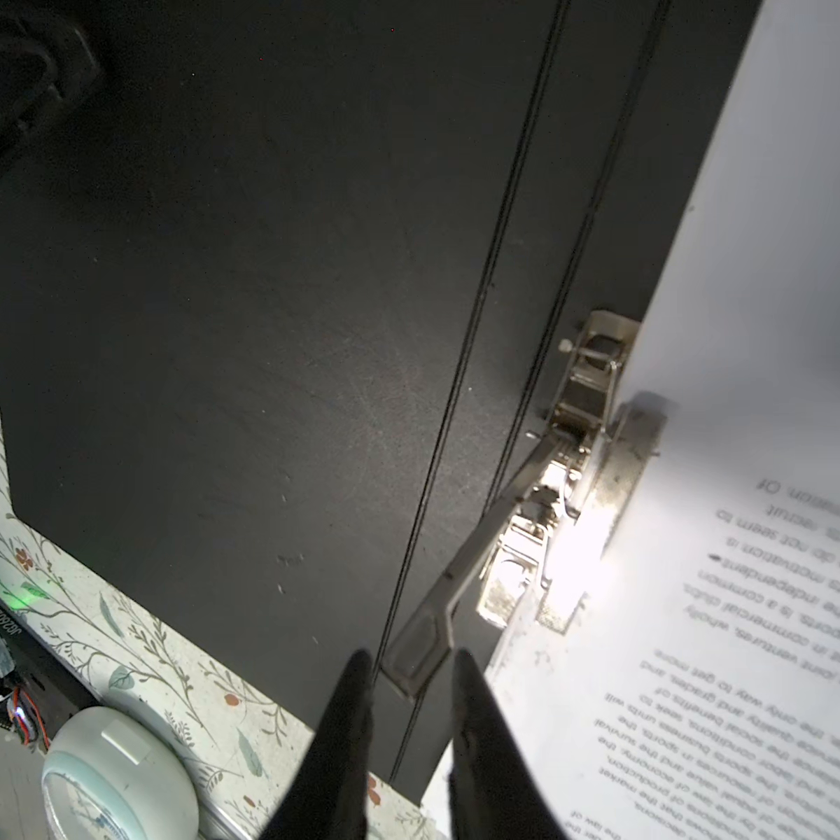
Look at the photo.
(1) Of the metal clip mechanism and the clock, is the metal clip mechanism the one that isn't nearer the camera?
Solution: no
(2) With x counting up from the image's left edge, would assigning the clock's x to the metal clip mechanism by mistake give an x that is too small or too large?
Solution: too small
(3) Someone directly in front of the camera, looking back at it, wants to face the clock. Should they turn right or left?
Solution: right
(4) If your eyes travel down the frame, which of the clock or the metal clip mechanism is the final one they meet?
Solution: the clock
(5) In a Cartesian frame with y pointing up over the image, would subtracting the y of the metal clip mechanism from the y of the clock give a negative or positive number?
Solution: negative
